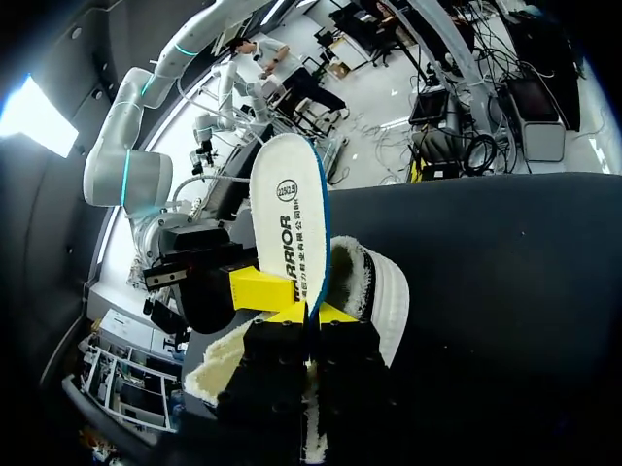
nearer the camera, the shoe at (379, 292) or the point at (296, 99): the shoe at (379, 292)
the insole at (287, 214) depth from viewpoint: 0.118 m
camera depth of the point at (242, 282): 0.120 m
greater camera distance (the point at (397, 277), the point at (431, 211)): the point at (431, 211)
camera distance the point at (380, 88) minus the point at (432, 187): 1.829 m
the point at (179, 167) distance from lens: 3.542 m
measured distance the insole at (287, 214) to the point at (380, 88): 2.655 m
